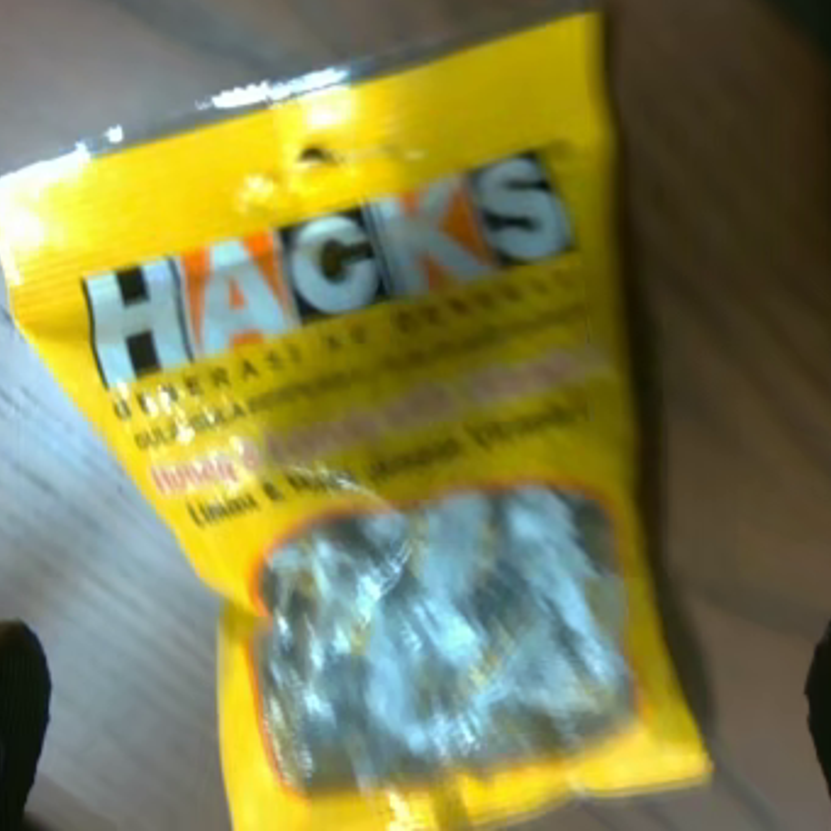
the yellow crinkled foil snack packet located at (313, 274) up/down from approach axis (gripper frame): 3.1 centimetres up
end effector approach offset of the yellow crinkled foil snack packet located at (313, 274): 6.4 centimetres
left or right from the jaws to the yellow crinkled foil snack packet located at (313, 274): left
